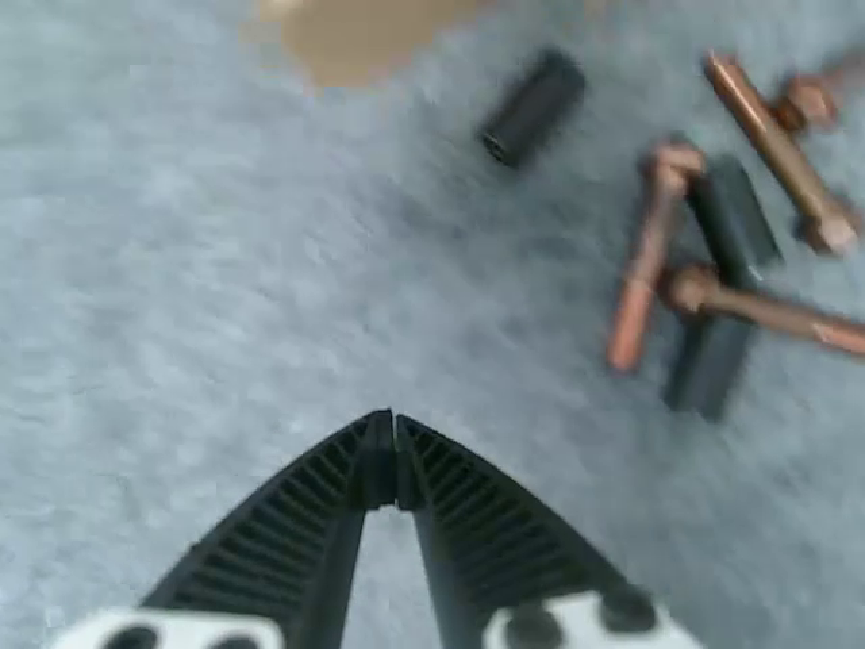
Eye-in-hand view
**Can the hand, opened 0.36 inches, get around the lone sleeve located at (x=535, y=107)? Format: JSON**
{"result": false}

